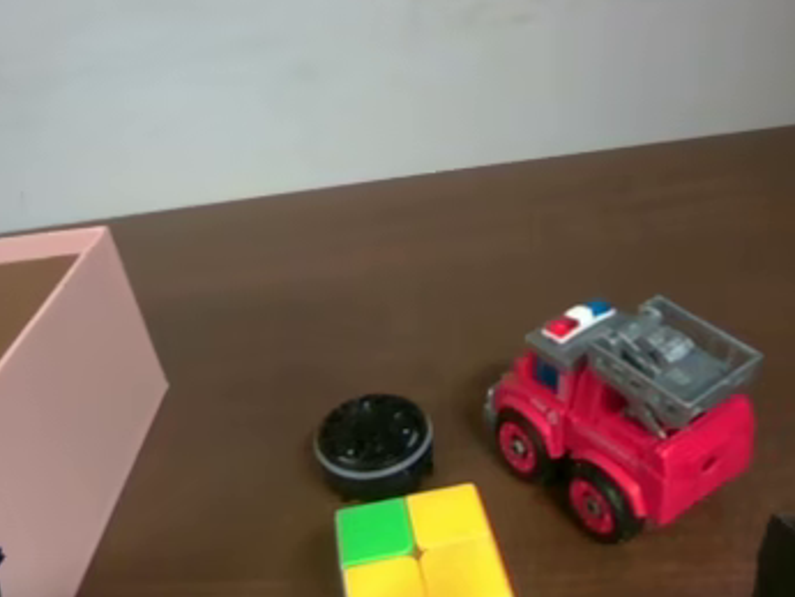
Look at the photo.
In a selfie-style mirrored version of this photo, is the red toy truck on the left side?
=> yes
If the red toy truck were slid sideways to the nearer side edge of the photo, which edge would it reach, right or left?
=> right
